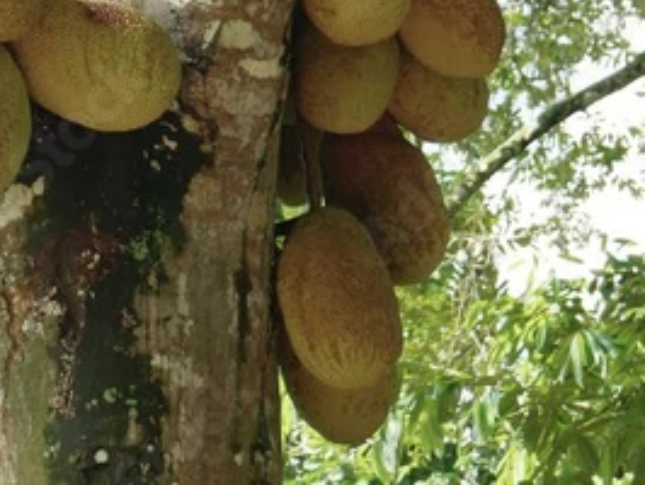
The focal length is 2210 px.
The distance between the lens and the spot at pixel (158, 54) is 4.30 m.
The distance from the jackfruit at (98, 61) to the yellowish jackfruit at (338, 301) is 0.74 m.
Looking through the camera, the yellowish jackfruit at (338, 301) is about 4.55 m away.
From the viewpoint of this photo, the spot at pixel (8, 321) is 4.29 m away.
In this image, the depth of the jackfruit at (98, 61) is roughly 4.29 m.
The spot at pixel (141, 253) lies at roughly 4.29 m from the camera.
